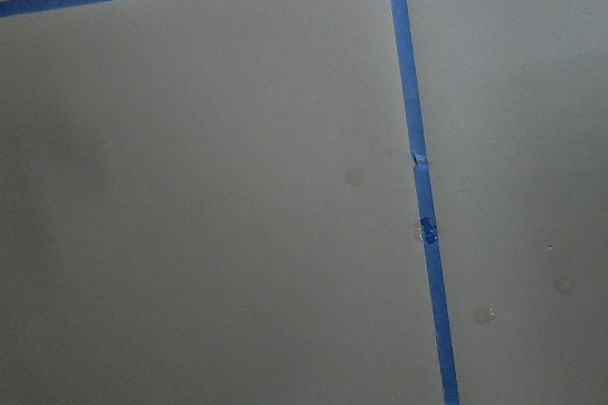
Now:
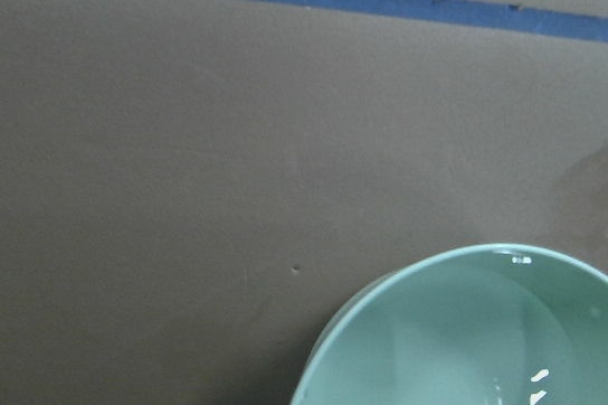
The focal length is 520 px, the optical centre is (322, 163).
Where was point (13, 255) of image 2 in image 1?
[570, 78]
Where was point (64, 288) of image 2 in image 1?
[596, 90]
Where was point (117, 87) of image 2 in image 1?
out of view
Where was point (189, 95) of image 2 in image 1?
out of view
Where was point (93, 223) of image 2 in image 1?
[603, 56]
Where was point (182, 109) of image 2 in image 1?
out of view
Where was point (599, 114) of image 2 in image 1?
out of view
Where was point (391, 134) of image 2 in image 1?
out of view
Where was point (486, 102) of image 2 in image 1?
out of view
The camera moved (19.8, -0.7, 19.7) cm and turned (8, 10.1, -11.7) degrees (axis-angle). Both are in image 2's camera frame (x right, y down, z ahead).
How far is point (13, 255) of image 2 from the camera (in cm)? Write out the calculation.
In image 1: (570, 78)
Lens distortion: small
With the camera's turn undone = (570, 78) rotated by (-8, -10.1, 11.7) degrees = (468, 193)
Parallax in x = 468 - 13 = 455 px
Pixels from centre = 468 - 322 = 146 px
Depth = (focal length * move right - pixels from centre * move ahead) / parallax = (520 * 19.8 - 146 * 19.7) / 455 = (10296 - 2876.2) / 455 = 7419.8 / 455 = 16.3 cm
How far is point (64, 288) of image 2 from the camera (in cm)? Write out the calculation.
In image 1: (596, 90)
Lens distortion: small
With the camera's turn undone = (596, 90) rotated by (-8, -10.1, 11.7) degrees = (489, 209)
Parallax in x = 489 - 64 = 425 px
Pixels from centre = 489 - 322 = 167 px
Depth = (focal length * move right - pixels from centre * move ahead) / parallax = (520 * 19.8 - 167 * 19.7) / 425 = (10296 - 3289.9) / 425 = 7006.1 / 425 = 16.5 cm
